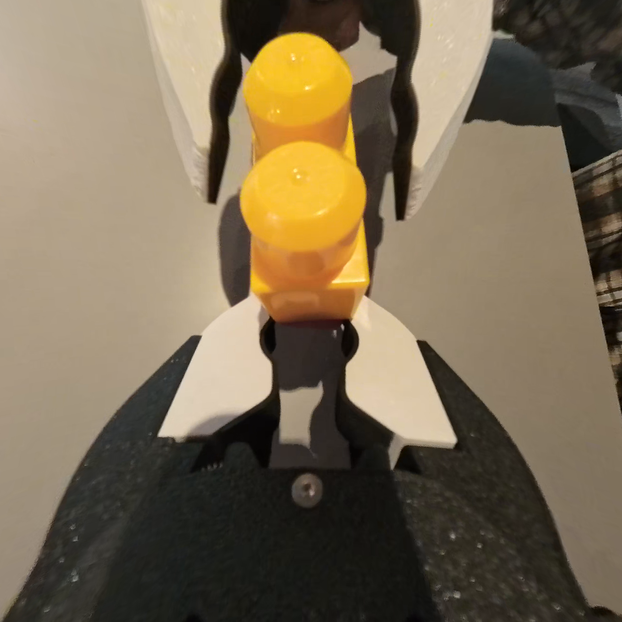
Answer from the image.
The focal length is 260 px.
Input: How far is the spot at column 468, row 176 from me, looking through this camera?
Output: roughly 0.23 metres
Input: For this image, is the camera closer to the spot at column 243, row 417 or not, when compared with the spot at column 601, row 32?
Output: yes
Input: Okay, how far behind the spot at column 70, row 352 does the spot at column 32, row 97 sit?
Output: roughly 0.03 metres
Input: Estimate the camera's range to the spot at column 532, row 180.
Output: roughly 0.24 metres
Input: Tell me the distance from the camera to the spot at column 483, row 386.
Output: roughly 0.18 metres
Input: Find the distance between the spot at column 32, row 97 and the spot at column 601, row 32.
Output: roughly 0.40 metres
